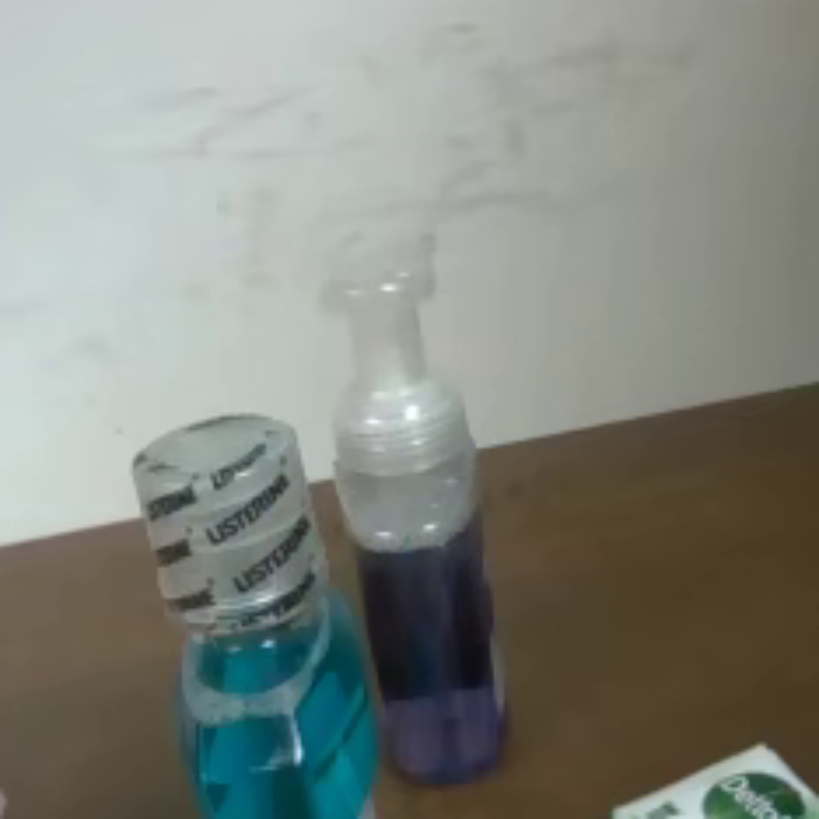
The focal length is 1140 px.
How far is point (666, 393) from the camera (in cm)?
62.1
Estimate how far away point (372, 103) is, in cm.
54.1
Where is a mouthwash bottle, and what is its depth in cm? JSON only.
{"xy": [281, 733], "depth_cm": 21.2}
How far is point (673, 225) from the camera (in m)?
0.578
